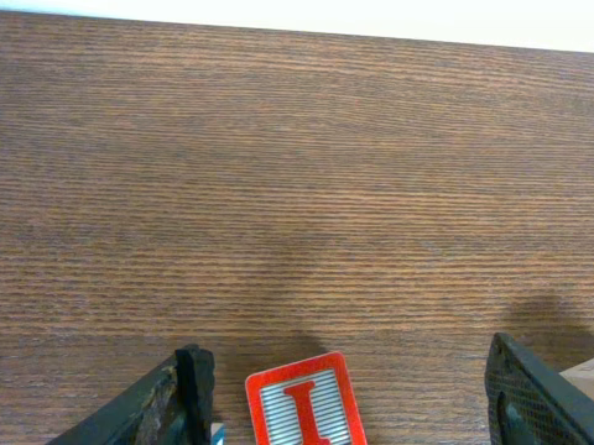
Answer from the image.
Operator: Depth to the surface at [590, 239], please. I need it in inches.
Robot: 6.7 inches or so.
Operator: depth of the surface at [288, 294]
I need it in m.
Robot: Roughly 0.160 metres.
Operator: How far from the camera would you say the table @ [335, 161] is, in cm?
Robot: Depth: 18.0 centimetres.
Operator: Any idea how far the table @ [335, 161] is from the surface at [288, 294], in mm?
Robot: My estimate is 63 millimetres.
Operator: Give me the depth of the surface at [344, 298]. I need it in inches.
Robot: Roughly 6.3 inches from the viewpoint.
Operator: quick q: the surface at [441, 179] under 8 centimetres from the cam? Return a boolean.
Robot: False
